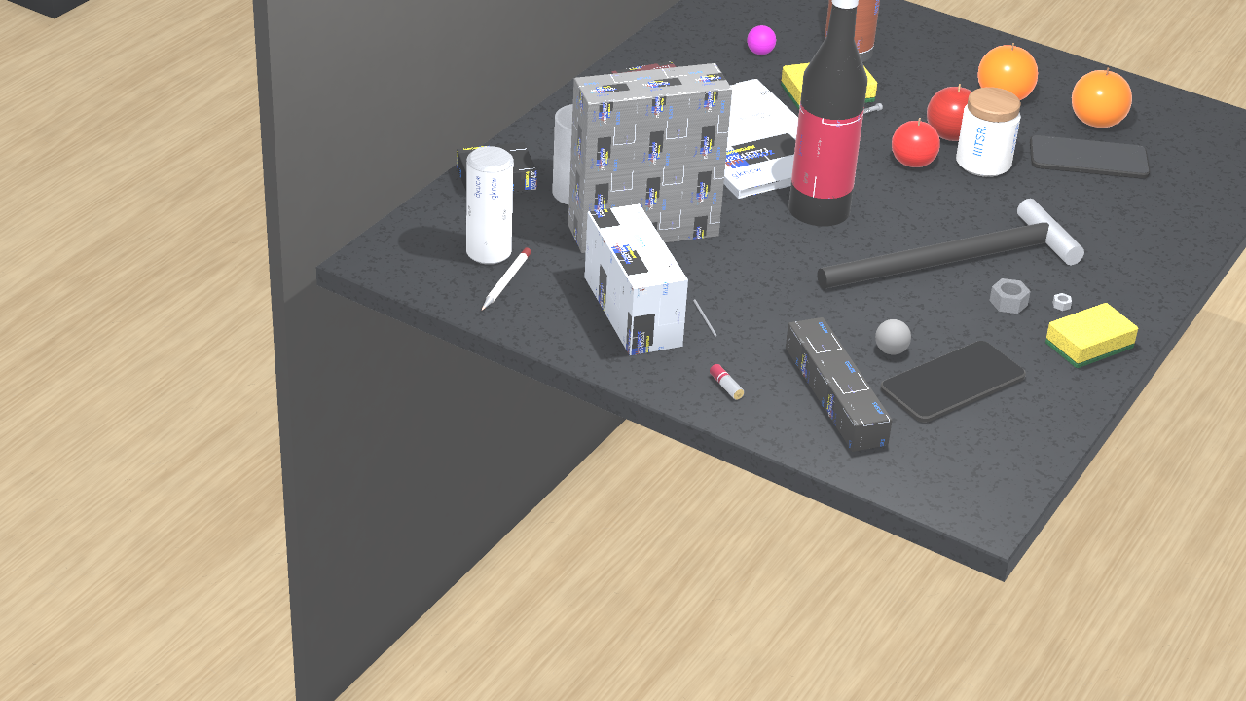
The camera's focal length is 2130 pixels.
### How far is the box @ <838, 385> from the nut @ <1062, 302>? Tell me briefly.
roughly 1.1 ft

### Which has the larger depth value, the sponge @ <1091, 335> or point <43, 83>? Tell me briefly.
Probably point <43, 83>.

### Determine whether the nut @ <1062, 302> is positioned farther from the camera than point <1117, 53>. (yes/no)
No

